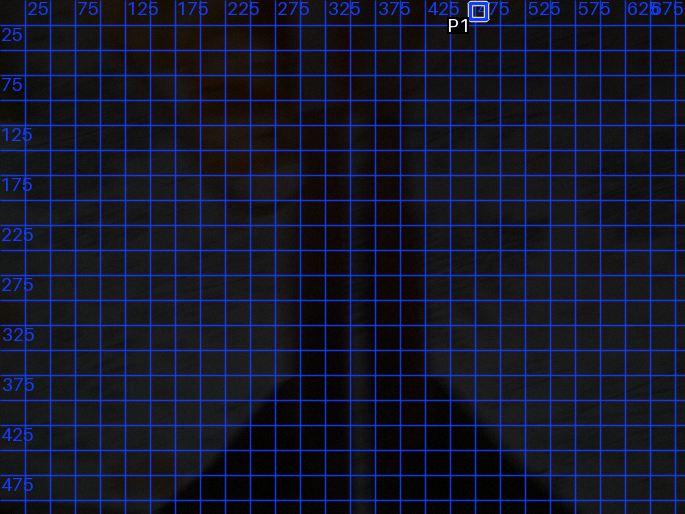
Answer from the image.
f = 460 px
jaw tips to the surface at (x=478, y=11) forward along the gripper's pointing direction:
18.3 cm
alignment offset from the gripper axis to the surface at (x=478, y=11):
Right 6.1 cm, then up 7.6 cm
